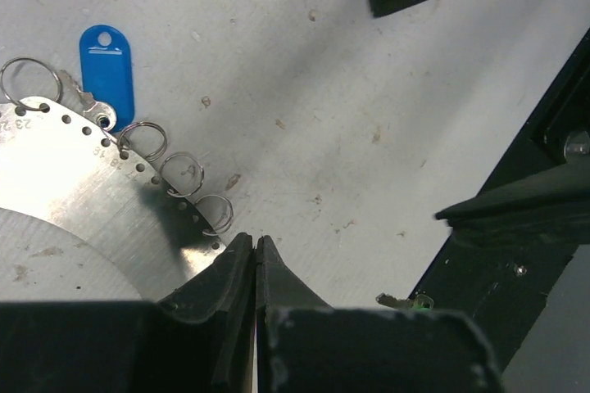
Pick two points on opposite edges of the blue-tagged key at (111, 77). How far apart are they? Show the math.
Actual span ≈ 2.2 cm
Endpoints: (83, 80), (132, 76)
Span in the image = √((132 − 83)² + (80 − 76)²) = 49 px
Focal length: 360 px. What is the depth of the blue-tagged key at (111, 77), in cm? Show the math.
Depth = focal length × actual span / span in the image = 360 × 2.2 / 49 = 16.2 cm
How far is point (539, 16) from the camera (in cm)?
25.3
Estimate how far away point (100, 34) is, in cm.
16.4
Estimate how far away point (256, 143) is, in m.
0.198
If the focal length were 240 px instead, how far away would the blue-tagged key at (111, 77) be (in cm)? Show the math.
Depth = focal length × actual span / span in the image = 240 × 2.2 / 49 = 10.8 cm
